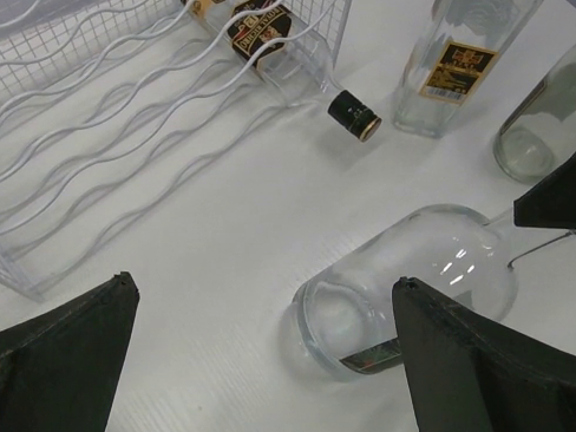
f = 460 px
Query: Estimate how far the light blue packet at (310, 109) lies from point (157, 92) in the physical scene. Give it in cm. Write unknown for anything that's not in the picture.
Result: unknown
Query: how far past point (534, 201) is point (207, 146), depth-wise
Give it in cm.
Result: 23.3
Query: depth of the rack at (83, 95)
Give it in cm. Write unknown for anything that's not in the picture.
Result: 48.6
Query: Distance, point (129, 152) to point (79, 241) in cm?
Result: 10.0
